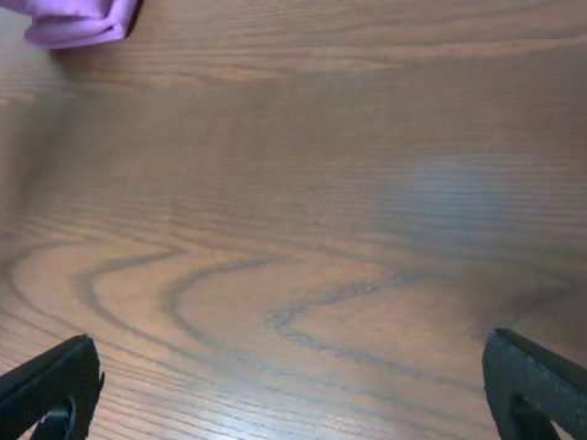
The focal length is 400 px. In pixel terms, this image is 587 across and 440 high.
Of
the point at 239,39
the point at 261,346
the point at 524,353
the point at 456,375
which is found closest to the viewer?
the point at 524,353

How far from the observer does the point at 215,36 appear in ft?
1.414

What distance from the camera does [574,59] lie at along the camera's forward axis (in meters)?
0.291

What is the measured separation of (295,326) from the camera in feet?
0.912

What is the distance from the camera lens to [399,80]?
13.06 inches

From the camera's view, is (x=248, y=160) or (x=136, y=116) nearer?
(x=248, y=160)

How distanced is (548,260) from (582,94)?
126 millimetres

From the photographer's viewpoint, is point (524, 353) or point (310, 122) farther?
point (310, 122)

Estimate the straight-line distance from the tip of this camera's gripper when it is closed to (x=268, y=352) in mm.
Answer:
192

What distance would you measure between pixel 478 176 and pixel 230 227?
7.52 inches

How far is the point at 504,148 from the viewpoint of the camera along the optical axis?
28.1 centimetres

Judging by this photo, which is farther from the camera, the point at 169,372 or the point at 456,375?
the point at 169,372

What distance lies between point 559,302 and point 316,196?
6.80 inches

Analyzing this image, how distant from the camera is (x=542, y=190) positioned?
0.263 metres

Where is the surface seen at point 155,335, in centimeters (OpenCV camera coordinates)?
(-10.9, 9.1, 30.9)

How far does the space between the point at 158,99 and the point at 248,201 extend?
17.9 cm

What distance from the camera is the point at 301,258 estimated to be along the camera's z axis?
0.297m

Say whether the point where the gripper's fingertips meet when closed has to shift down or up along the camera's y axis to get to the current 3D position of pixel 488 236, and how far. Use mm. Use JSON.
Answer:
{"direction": "up", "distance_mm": 24}

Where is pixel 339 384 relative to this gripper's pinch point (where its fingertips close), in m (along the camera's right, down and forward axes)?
(0.032, 0.071, 0.159)

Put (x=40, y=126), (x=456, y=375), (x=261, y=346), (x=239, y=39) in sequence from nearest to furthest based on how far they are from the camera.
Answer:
(x=456, y=375)
(x=261, y=346)
(x=239, y=39)
(x=40, y=126)

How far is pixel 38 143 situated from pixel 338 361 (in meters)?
0.428

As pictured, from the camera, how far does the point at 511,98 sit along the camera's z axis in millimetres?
294

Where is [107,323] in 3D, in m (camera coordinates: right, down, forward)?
(-0.157, 0.087, 0.328)

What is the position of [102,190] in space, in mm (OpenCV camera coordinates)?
(-193, -30, 393)

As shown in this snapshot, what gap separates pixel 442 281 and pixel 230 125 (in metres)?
0.231

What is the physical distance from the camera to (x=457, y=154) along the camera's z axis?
0.955 feet

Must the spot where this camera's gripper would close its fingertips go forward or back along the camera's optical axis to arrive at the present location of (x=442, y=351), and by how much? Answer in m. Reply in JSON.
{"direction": "forward", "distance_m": 0.149}
